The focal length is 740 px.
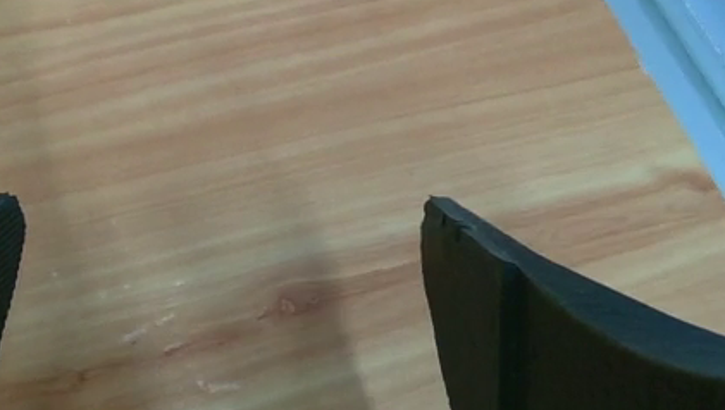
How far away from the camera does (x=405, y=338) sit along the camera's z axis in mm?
203

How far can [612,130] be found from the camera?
24.9 cm

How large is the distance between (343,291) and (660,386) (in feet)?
0.441

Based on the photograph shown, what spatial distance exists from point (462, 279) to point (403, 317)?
79 millimetres

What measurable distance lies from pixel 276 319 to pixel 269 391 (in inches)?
0.70

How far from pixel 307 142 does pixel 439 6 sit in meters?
0.072

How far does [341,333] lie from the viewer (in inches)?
7.79

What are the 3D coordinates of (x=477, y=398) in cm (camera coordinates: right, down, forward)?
(1.7, 2.9, 12.2)

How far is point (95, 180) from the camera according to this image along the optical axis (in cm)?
19.1

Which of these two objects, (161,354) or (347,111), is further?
(347,111)

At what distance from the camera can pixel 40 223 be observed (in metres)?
0.182

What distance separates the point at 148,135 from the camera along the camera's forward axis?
20.0 centimetres

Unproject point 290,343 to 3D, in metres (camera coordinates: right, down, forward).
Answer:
(-0.019, 0.035, 0.193)

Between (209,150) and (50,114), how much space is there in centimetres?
4.5

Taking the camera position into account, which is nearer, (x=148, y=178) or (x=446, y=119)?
(x=148, y=178)

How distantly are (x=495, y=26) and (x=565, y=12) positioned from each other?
0.029 meters

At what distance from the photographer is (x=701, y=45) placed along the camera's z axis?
1.001 feet

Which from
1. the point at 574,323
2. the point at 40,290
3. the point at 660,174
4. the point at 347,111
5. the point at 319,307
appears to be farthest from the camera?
the point at 660,174

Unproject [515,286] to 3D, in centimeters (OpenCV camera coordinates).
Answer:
(2.0, 1.1, 10.5)

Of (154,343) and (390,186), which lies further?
(390,186)

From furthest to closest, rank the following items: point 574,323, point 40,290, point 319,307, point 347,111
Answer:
point 347,111, point 319,307, point 40,290, point 574,323

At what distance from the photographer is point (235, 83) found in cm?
21.4

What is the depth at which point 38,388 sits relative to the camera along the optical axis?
170mm
